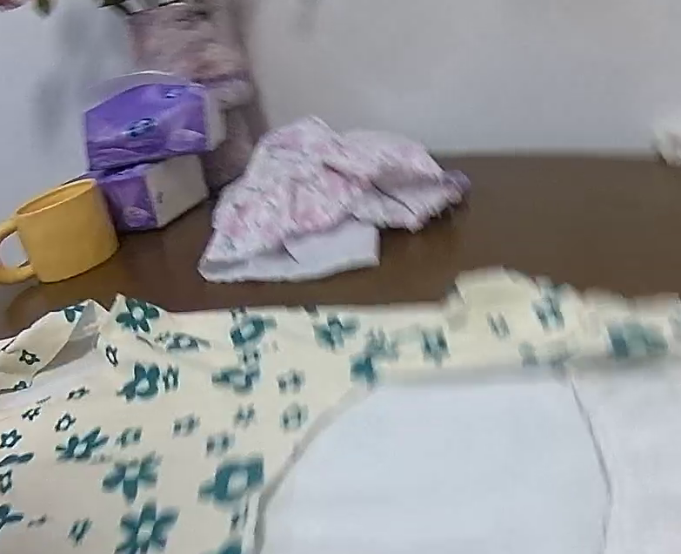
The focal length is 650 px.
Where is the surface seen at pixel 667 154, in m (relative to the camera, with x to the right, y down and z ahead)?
(0.351, -0.148, 0.642)

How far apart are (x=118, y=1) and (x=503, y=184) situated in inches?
19.83

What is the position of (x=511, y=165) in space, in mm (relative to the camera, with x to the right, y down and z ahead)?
(183, -126, 685)

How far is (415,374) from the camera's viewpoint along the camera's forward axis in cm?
33.3

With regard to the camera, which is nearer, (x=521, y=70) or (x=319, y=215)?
(x=319, y=215)

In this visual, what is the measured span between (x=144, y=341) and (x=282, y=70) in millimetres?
519

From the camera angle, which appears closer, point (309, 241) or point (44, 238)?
point (309, 241)

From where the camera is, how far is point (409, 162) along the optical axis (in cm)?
55.6

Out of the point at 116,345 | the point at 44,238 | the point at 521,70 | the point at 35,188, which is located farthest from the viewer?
the point at 35,188

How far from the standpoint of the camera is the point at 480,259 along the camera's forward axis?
467 millimetres

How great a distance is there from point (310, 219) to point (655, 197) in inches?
12.28

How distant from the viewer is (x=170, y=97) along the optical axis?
25.86 inches

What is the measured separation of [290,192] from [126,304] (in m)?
0.18

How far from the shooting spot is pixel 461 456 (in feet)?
0.89

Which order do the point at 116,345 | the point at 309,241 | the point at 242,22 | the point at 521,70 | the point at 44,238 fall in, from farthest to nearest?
the point at 242,22 > the point at 521,70 > the point at 44,238 > the point at 309,241 > the point at 116,345

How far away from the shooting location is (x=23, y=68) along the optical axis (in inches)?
38.58

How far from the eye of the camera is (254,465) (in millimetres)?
292

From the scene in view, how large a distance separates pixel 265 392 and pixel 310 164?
276mm

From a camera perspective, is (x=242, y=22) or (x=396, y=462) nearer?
(x=396, y=462)

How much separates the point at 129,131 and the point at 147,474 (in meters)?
0.45

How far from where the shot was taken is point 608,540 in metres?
0.20

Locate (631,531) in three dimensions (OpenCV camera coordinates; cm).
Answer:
(10.5, 8.7, 20.3)

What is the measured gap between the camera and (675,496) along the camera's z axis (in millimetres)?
214
